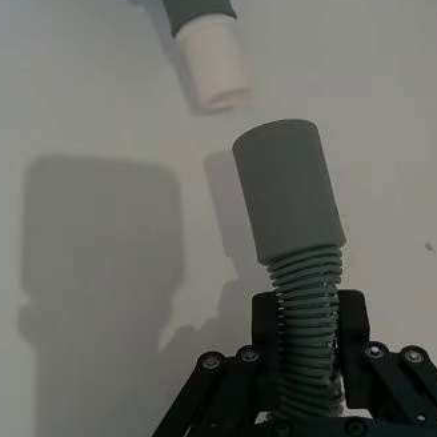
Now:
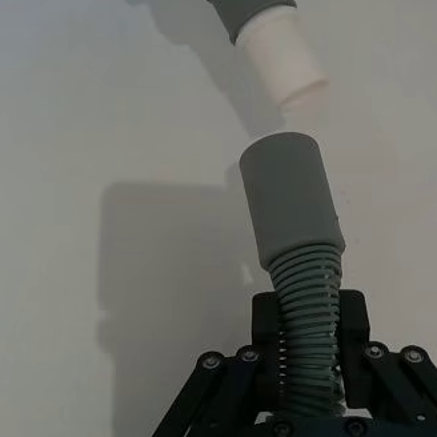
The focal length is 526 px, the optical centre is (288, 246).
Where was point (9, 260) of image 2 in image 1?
[26, 246]
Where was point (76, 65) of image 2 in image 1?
[106, 52]
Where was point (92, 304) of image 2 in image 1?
[104, 301]
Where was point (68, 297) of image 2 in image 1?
[81, 291]
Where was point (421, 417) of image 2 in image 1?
on the gripper
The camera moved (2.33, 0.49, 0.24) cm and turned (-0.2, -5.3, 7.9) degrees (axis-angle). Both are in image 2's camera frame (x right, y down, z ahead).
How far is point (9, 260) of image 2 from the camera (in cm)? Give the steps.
In image 1: (26, 246)
Lens distortion: small
Corrected for the turn = (26, 246) rotated by (0.2, 5.3, -7.9) degrees = (86, 276)
Shift in x = 86 − 9 = 77 px
Pixels from centre = 86 − 288 = -202 px
Depth = (focal length × move right − pixels from centre × move ahead) / shift = (526 × 2.33 − (-202) × 0.24) / 77 = (1225.58 − (-48.48)) / 77 = 1274.06 / 77 = 16.5 cm
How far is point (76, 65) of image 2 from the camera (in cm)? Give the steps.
In image 1: (106, 52)
Lens distortion: small
Corrected for the turn = (106, 52) rotated by (0.2, 5.3, -7.9) degrees = (135, 78)
Shift in x = 135 − 76 = 59 px
Pixels from centre = 135 − 288 = -153 px
Depth = (focal length × move right − pixels from centre × move ahead) / shift = (526 × 2.33 − (-153) × 0.24) / 59 = (1225.58 − (-36.72)) / 59 = 1262.3 / 59 = 21.4 cm
